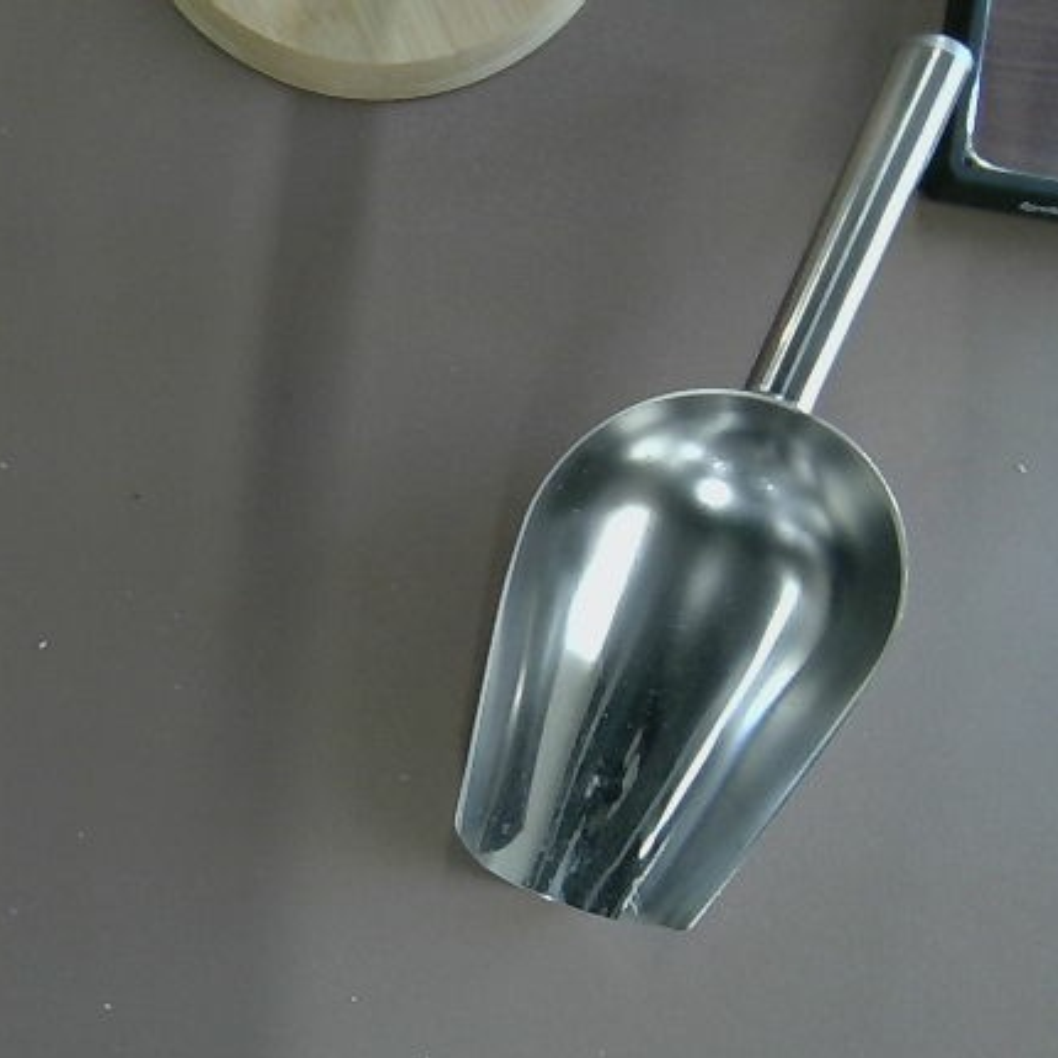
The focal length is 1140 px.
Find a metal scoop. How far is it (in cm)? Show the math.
Pixel: (702, 589)
Opposite edges: (644, 403), (904, 576)
Span in the image = sqrt((904 - 644)^2 + (576 - 403)^2) = 312 px
True span ≈ 7.9 cm
Distance = focal length * true span / span in the image = 1140 * 7.9 / 312 = 28.9 cm
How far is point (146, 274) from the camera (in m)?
0.329
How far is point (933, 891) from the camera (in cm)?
32.9
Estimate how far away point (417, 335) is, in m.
0.330
